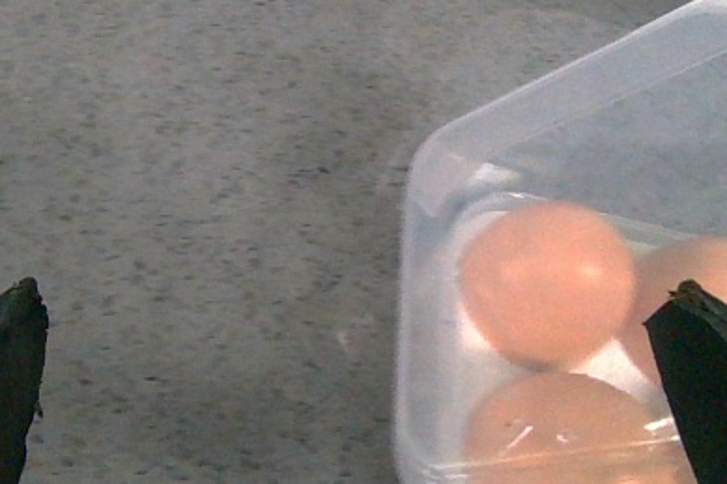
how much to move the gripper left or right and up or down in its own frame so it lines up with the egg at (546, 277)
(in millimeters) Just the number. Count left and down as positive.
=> -55, 45
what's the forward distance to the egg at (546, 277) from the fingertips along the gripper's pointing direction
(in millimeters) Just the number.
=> 62
